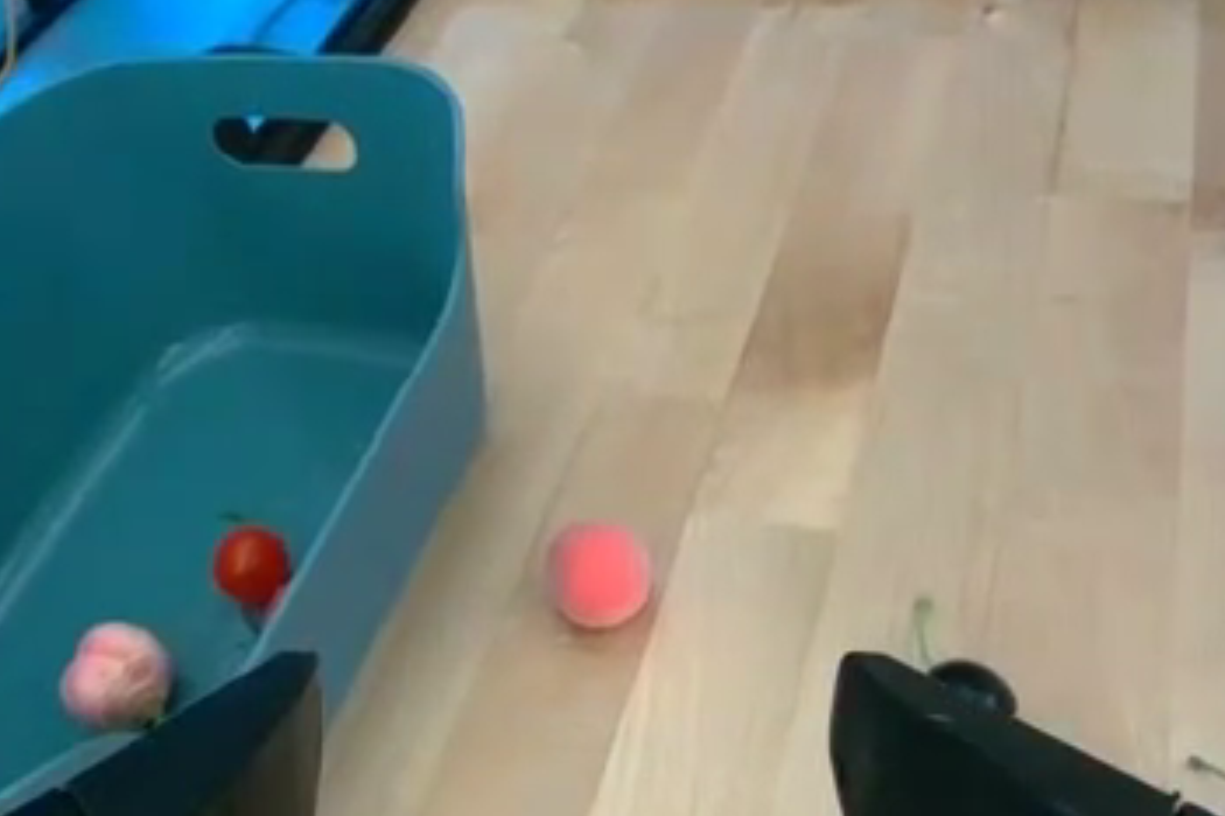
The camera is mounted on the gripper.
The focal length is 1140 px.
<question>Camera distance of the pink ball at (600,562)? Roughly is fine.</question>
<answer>Around 0.34 metres.</answer>
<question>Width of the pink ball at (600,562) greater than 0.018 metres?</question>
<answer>yes</answer>
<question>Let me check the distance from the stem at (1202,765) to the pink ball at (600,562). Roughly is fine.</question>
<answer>I'd say 0.17 metres.</answer>
